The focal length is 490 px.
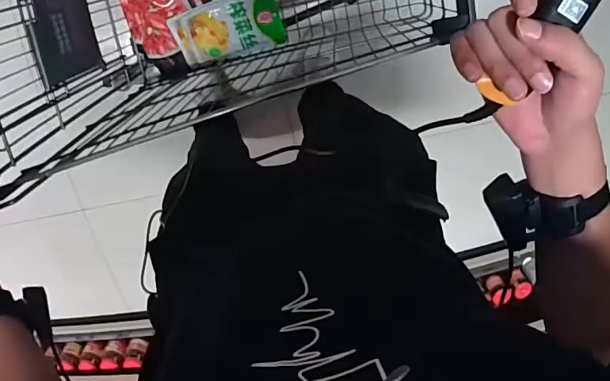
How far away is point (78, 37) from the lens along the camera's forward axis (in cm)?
73.5

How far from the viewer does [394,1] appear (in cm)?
89.0

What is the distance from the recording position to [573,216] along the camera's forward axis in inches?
14.18

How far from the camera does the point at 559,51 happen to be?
274mm

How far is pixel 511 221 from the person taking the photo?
398 millimetres

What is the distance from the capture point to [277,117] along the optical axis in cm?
140.8

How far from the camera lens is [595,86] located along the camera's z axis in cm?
29.0

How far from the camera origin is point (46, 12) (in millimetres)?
660
